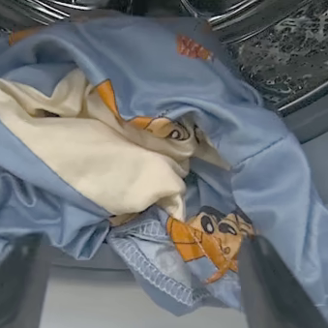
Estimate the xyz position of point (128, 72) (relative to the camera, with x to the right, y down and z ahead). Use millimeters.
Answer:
(-15, -37, 197)

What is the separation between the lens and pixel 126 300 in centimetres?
25.1

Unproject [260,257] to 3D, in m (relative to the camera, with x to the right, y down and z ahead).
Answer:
(0.019, 0.018, 0.091)

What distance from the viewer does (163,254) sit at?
0.205 meters

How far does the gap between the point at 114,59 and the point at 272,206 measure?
0.291 feet

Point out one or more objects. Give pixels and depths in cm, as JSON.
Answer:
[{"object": "clothes", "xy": [125, 147], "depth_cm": 19.4}]

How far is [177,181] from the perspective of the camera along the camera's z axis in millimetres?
200

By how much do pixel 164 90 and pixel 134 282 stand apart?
4.05 inches

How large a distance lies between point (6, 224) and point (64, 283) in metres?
0.059

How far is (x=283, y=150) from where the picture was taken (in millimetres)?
191

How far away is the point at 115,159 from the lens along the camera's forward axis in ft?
0.634

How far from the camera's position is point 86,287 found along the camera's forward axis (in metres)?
0.243

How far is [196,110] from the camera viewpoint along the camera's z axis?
0.630 ft

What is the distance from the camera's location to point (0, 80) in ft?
0.631
